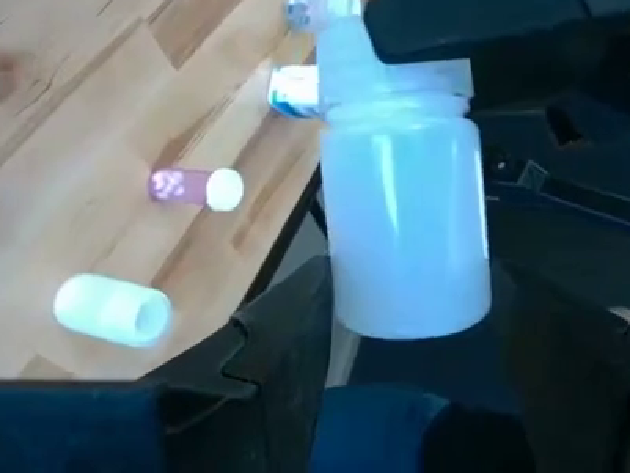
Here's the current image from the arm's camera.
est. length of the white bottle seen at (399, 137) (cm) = 5.1
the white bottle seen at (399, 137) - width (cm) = 3.0
